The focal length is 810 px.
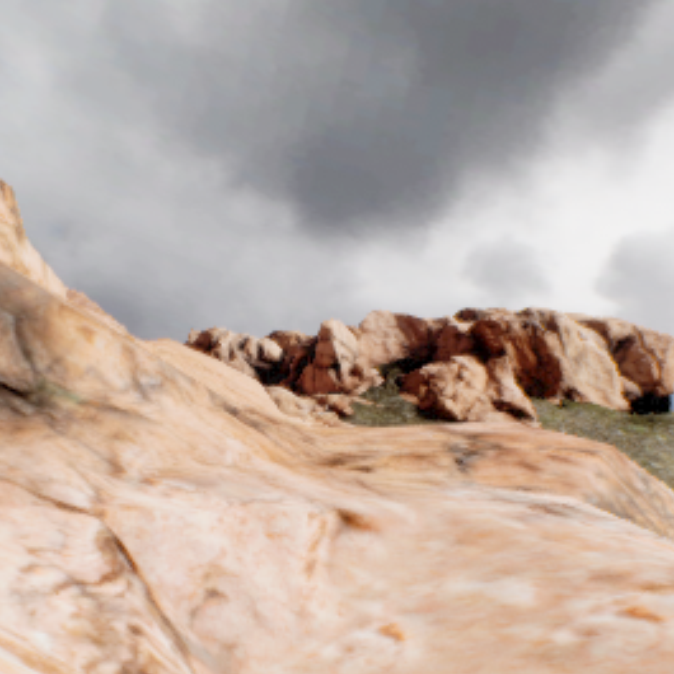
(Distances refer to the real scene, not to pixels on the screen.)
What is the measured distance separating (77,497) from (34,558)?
1.78 meters

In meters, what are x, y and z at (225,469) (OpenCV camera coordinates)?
(-1.73, 2.07, 12.12)

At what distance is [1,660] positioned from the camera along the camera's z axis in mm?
4727

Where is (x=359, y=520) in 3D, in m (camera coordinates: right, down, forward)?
(0.28, 2.49, 10.61)

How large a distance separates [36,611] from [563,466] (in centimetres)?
1112

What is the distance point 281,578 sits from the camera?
895 centimetres

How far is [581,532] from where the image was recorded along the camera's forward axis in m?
10.9

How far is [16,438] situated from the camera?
942 centimetres

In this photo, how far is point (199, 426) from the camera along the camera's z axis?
539 inches

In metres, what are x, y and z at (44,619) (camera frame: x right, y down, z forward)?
(-2.29, 2.22, 5.97)

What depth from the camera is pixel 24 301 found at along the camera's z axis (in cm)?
1287

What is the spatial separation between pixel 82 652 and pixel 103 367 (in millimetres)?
7920

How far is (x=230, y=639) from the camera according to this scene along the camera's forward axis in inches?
309

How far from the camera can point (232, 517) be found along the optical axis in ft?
31.1

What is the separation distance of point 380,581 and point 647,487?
8.20 m

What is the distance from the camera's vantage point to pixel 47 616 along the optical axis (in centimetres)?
602

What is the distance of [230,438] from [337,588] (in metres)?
5.12

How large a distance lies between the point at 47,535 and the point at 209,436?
6031 millimetres
